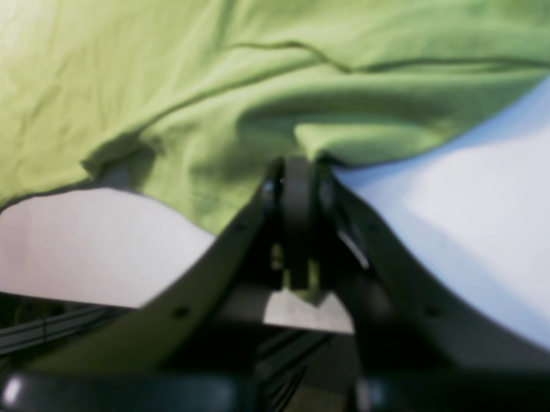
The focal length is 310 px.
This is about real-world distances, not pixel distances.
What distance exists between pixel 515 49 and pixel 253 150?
10.1 cm

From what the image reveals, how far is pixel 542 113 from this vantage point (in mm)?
88

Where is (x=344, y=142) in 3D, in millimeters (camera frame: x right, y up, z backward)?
(26, 24, -114)

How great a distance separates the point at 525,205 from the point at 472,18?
0.208 feet

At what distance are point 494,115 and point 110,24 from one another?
0.248m

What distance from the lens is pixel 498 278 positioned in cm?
9.6

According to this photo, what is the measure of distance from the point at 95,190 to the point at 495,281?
273 millimetres

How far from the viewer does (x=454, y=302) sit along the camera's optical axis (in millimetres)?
57

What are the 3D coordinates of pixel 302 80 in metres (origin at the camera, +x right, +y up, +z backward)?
(0.011, 0.048, -0.120)

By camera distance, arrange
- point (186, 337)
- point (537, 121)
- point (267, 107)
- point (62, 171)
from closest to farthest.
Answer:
point (186, 337) → point (537, 121) → point (267, 107) → point (62, 171)

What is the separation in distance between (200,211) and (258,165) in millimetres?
45

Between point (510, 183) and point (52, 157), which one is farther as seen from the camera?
point (52, 157)

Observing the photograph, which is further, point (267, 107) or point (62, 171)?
point (62, 171)

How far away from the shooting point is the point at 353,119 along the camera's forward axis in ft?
0.382

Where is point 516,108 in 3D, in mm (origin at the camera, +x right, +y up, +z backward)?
(77, 31, -92)

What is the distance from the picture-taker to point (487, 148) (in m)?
0.098

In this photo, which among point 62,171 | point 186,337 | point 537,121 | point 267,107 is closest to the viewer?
point 186,337

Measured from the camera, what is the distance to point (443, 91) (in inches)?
3.92

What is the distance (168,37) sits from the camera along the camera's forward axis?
0.648 ft

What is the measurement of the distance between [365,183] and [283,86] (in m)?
0.050

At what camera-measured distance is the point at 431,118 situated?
0.106 m

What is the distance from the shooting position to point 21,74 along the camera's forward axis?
318mm
